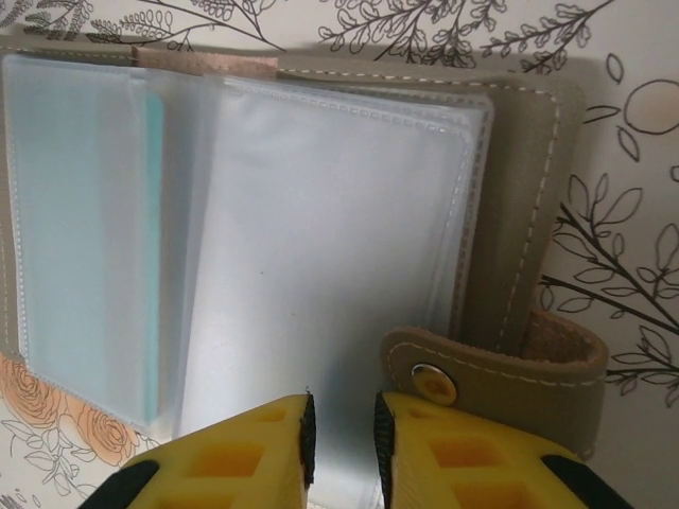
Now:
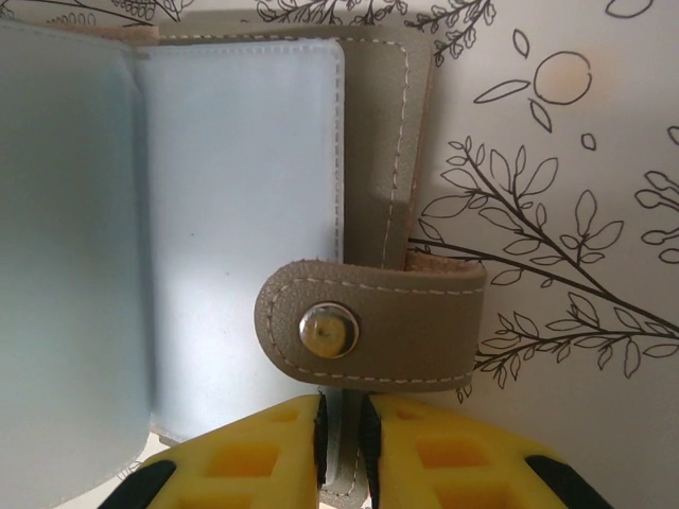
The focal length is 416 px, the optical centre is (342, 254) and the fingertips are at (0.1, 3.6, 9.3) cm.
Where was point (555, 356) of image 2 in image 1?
[619, 389]
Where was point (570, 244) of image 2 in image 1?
[647, 277]
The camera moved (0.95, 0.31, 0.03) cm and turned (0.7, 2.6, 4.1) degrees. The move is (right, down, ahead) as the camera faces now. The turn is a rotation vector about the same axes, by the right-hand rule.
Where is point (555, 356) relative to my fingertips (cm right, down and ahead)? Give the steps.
Same point in image 1: (619, 389)
Lens distortion: small
With the camera's turn undone = (619, 389) rotated by (-0.7, -2.6, -4.1) degrees = (602, 372)
Disparity in x = 602 - 555 = 47 px
Pixels from centre = 602 - 342 = 260 px
Depth = (focal length * move right - pixels from centre * move ahead) / disparity = (416 * 0.95 - 260 * 0.03) / 47 = (395.2 - 7.8) / 47 = 387.4 / 47 = 8.2 cm
Right of the camera = (x - centre x) * depth / focal length = (555 - 342) * 8.2 / 416 = 4.2 cm
Down from the camera = (y - centre y) * depth / focal length = (356 - 254) * 8.2 / 416 = 2.0 cm
From the fingertips = (right, down, depth) - fingertips = (4.2, 2.0, 8.2) - (0.1, 3.6, 9.3) = (4.1, -1.6, -1.1) cm
Between the fingers? maybe
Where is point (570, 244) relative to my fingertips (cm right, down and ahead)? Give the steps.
Same point in image 1: (647, 277)
Lens distortion: small
With the camera's turn undone = (647, 277) rotated by (-0.7, -2.6, -4.1) degrees = (620, 261)
Disparity in x = 620 - 570 = 50 px
Pixels from centre = 620 - 342 = 278 px
Depth = (focal length * move right - pixels from centre * move ahead) / disparity = (416 * 0.95 - 278 * 0.03) / 50 = (395.2 - 8.34) / 50 = 386.86 / 50 = 7.7 cm
Right of the camera = (x - centre x) * depth / focal length = (570 - 342) * 7.7 / 416 = 4.2 cm
Down from the camera = (y - centre y) * depth / focal length = (244 - 254) * 7.7 / 416 = -0.2 cm
From the fingertips = (right, down, depth) - fingertips = (4.2, -0.2, 7.7) - (0.1, 3.6, 9.3) = (4.1, -3.8, -1.6) cm
Between the fingers? no
